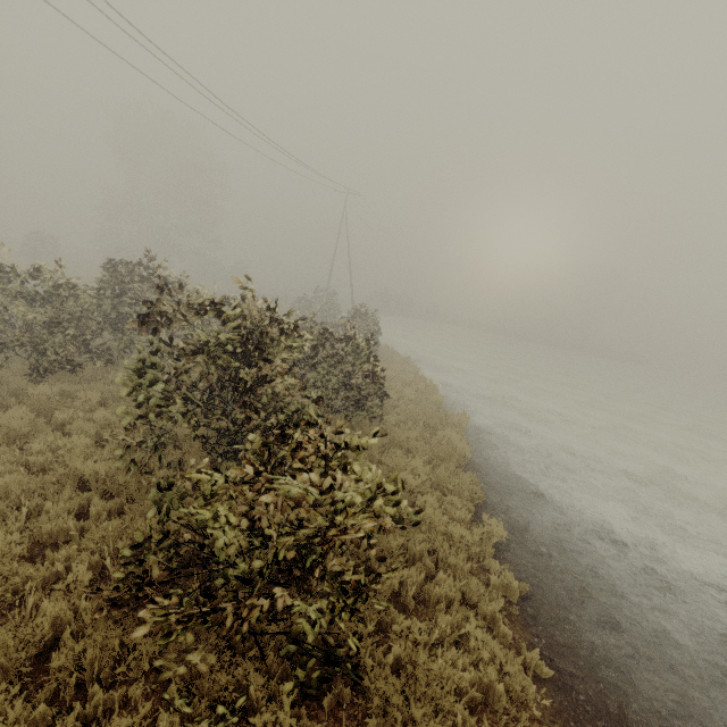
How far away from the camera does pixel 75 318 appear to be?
9820 millimetres

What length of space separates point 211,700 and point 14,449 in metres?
6.23

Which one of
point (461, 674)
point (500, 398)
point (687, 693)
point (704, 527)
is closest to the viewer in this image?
point (461, 674)

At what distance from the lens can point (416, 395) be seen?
1414 cm

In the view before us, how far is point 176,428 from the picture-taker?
7.89 meters

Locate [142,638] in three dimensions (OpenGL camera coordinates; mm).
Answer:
(-2242, -2796, -3689)

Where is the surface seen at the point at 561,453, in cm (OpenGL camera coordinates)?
(679, -309, -1245)

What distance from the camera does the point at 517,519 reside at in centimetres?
784

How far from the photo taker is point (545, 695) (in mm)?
4297

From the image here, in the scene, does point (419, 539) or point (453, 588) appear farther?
point (419, 539)

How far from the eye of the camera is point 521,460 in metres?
11.1

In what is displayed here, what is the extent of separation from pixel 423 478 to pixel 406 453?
161 centimetres

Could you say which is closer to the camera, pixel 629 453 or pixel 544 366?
pixel 629 453

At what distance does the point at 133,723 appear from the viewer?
336 centimetres

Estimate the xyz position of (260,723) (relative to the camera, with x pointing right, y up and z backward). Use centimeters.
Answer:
(-92, -323, -326)

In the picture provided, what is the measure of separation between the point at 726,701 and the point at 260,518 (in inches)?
255

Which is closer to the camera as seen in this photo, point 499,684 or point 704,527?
point 499,684

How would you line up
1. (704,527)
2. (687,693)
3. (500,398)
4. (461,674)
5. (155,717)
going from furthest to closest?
(500,398) > (704,527) > (687,693) > (461,674) > (155,717)

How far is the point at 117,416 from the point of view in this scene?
834 centimetres

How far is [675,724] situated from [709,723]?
1.66ft
